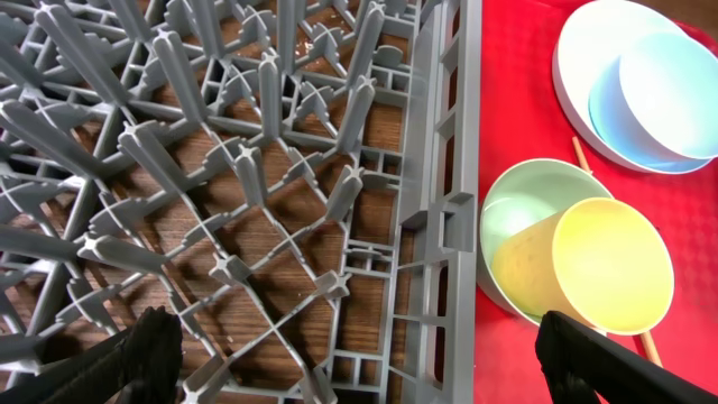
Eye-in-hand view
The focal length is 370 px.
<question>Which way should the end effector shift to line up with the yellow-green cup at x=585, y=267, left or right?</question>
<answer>right</answer>
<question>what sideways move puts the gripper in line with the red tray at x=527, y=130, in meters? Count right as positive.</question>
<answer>+0.150</answer>
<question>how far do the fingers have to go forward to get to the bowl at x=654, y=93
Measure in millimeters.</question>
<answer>298</answer>
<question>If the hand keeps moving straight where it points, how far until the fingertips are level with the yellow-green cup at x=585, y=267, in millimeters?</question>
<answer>116</answer>
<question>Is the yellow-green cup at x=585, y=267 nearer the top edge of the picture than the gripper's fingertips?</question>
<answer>yes</answer>
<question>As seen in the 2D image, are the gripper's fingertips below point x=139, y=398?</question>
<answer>no</answer>
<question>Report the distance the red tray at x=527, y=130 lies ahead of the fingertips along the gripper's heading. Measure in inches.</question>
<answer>9.8</answer>
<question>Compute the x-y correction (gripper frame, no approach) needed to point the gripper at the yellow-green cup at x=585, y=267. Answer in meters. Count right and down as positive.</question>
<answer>+0.142, +0.064</answer>
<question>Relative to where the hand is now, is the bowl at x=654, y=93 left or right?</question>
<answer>right</answer>
